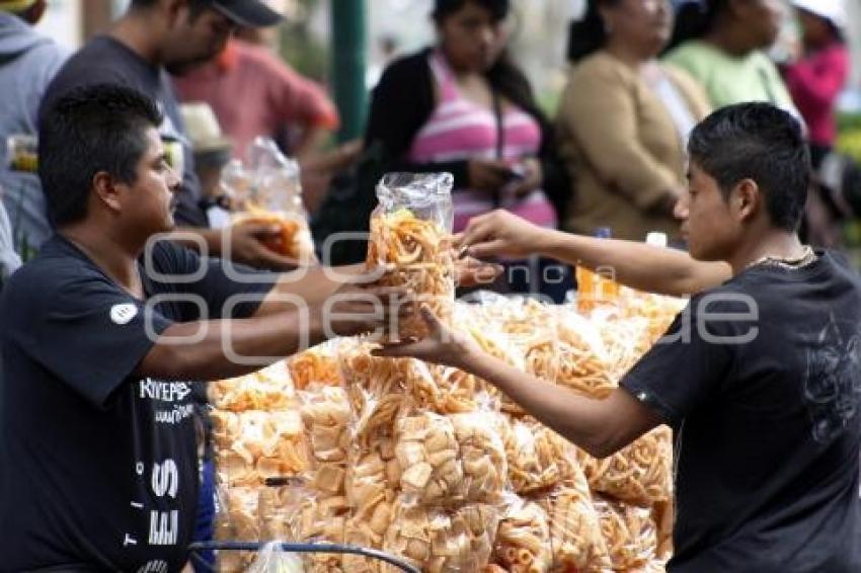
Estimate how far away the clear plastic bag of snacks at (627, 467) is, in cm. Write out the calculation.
Edge pixels: (579, 460), (673, 460)
Physical size ≈ 21.7 cm
Apparent size = 673 - 579 = 94 px
Focal length ≈ 3200 px
Depth = focal length × physical size / apparent size = 3200 × 21.7 / 94 = 738.7 cm
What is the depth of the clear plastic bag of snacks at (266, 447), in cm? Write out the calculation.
Edge pixels: (215, 449), (308, 449)
Physical size ≈ 21.6 cm
Apparent size = 308 - 215 = 93 px
Depth = focal length × physical size / apparent size = 3200 × 21.6 / 93 = 743.2 cm
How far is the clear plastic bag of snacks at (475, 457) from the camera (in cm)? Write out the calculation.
Edge pixels: (474, 411), (488, 503)
Physical size ≈ 18.7 cm
Apparent size = √((488 - 474)² + (503 - 411)²) = 93 px
Depth = focal length × physical size / apparent size = 3200 × 18.7 / 93 = 643.4 cm
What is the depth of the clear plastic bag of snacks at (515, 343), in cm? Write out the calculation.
Edge pixels: (513, 295), (514, 416)
Physical size ≈ 27.4 cm
Apparent size = √((514 - 513)² + (416 - 295)²) = 121 px
Depth = focal length × physical size / apparent size = 3200 × 27.4 / 121 = 724.6 cm
